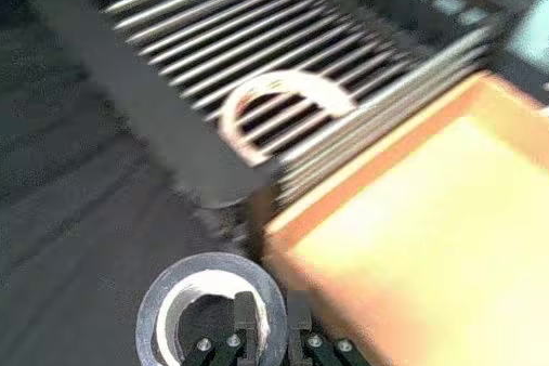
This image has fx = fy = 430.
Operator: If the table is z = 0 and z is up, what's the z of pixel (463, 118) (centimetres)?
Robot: 0.0
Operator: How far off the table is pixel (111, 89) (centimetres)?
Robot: 8.7
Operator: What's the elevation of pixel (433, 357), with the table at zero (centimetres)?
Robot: 0.0
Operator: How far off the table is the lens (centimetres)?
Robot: 23.9
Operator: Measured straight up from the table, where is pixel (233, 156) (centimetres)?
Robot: 8.7
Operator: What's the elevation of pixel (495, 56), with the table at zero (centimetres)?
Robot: 5.0
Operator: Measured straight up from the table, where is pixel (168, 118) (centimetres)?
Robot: 8.7
